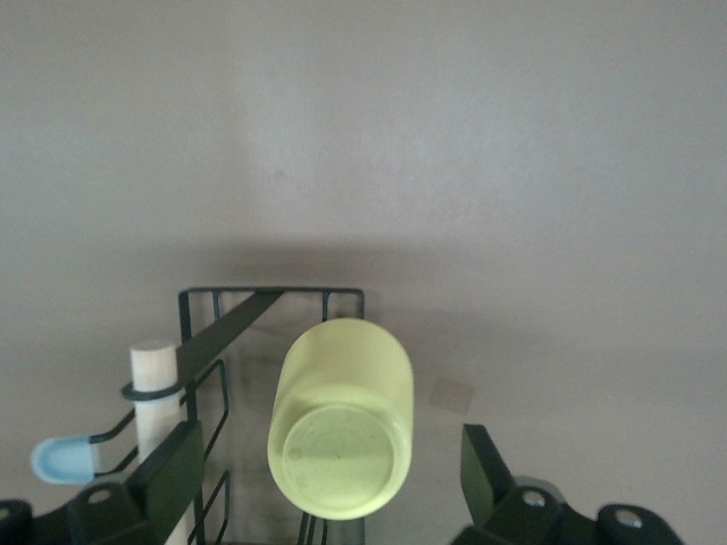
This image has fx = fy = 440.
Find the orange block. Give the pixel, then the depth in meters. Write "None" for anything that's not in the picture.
None
